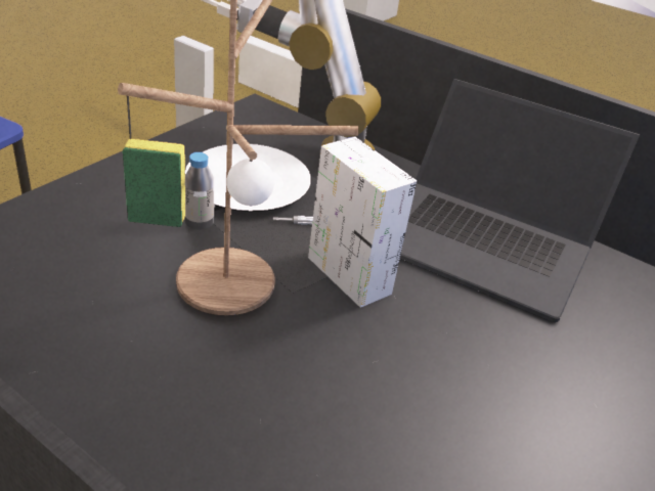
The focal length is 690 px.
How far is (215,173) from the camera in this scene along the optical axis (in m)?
1.31

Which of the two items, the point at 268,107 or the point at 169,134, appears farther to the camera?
the point at 268,107

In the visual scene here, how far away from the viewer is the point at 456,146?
1322 mm

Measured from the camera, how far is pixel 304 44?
126.5 centimetres

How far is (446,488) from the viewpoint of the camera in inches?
32.34

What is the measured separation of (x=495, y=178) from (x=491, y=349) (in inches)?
15.69

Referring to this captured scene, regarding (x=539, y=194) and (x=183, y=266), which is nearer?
(x=183, y=266)

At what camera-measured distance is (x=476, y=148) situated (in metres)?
1.31

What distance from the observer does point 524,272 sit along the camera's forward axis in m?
1.16

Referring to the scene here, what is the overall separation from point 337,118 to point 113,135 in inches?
67.33

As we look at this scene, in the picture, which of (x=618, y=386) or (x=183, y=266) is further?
(x=183, y=266)

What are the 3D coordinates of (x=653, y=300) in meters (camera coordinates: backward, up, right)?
(-1.158, -0.091, 0.540)

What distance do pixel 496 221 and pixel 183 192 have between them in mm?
640

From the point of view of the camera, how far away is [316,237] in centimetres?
110.4

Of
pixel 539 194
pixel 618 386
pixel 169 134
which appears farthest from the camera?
pixel 169 134

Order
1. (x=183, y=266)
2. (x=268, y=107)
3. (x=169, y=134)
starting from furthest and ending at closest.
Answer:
(x=268, y=107), (x=169, y=134), (x=183, y=266)

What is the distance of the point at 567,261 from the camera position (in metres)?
1.20

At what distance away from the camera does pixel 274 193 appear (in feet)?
4.21

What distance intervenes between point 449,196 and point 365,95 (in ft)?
0.83

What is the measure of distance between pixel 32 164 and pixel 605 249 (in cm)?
207.2

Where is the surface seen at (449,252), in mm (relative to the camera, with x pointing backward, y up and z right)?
(-1182, -11, 209)

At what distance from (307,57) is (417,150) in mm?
481

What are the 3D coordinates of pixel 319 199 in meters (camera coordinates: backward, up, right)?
(-1.064, 0.070, -0.012)
